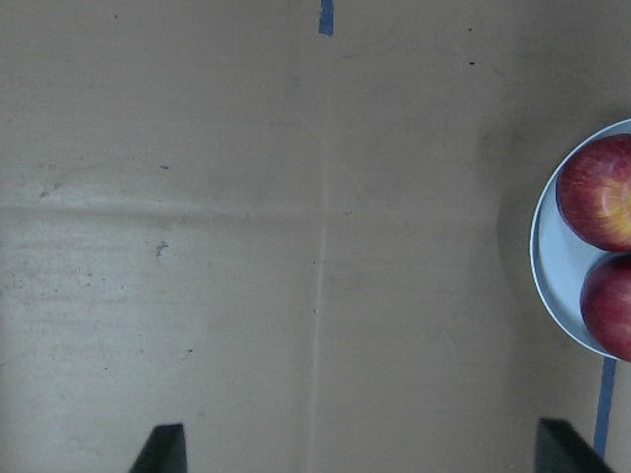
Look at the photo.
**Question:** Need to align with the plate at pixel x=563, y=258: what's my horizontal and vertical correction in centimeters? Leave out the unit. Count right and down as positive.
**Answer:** (+17, -1)

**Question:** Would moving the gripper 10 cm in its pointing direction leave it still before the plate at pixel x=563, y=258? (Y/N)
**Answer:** Y

